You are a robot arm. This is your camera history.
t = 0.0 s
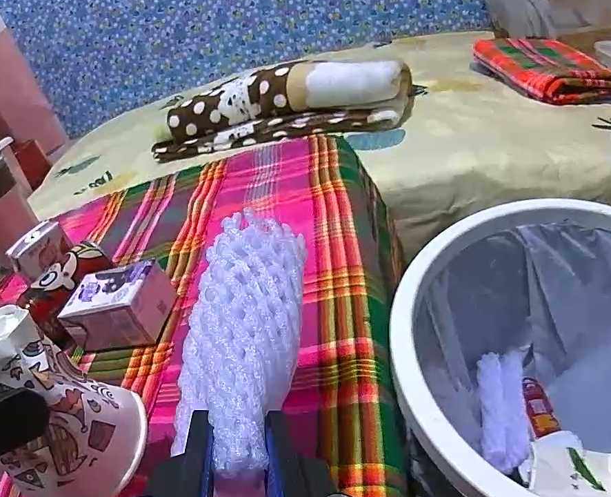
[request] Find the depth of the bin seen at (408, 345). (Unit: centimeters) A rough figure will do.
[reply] 21
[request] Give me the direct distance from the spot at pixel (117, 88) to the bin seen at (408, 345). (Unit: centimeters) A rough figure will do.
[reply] 153
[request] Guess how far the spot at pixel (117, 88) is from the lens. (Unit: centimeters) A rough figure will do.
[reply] 139
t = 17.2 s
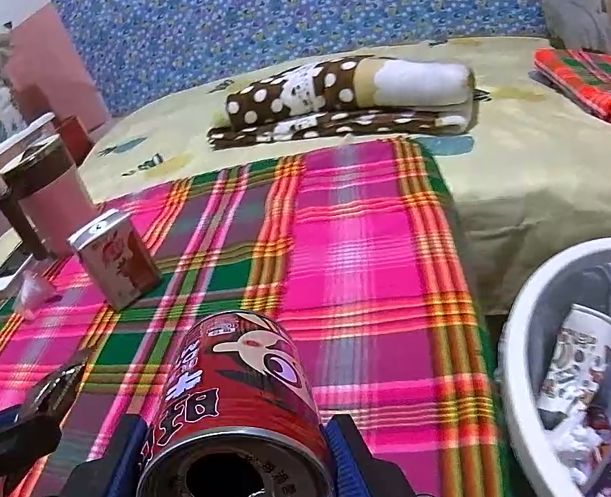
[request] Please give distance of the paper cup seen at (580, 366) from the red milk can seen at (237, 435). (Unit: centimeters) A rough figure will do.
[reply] 27
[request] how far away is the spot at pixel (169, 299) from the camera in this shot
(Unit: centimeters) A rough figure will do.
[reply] 33
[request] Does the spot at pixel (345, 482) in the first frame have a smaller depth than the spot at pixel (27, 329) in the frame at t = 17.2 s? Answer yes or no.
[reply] yes
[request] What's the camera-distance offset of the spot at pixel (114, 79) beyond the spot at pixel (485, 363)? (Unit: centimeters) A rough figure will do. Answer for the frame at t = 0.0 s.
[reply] 105
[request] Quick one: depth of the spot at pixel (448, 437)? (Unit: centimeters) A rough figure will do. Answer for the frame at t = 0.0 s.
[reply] 16
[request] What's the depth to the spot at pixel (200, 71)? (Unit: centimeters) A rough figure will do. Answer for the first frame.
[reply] 137
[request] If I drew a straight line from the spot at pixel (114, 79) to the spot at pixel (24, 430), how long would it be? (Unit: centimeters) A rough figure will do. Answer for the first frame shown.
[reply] 156
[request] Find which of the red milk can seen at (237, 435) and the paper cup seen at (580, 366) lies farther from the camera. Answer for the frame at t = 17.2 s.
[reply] paper cup
